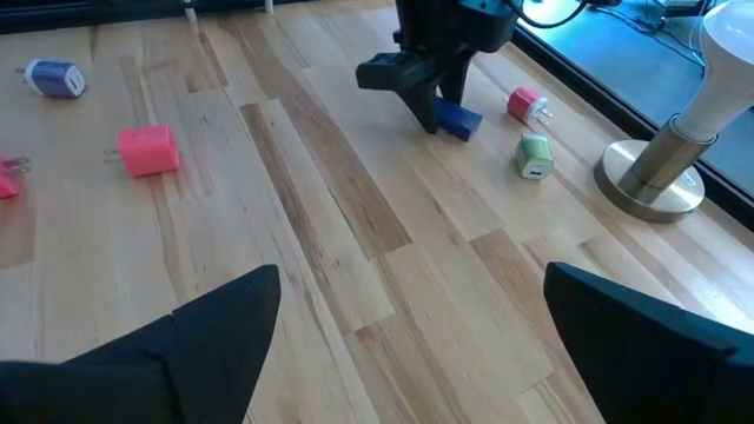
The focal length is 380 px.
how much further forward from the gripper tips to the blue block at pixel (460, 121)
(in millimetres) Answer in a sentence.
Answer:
The forward offset of the blue block at pixel (460, 121) from the gripper's fingertips along the gripper's pointing direction is 326 millimetres.
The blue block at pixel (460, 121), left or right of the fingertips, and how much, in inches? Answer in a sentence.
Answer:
The left/right gap between the gripper fingers and the blue block at pixel (460, 121) measures 2.7 inches right.
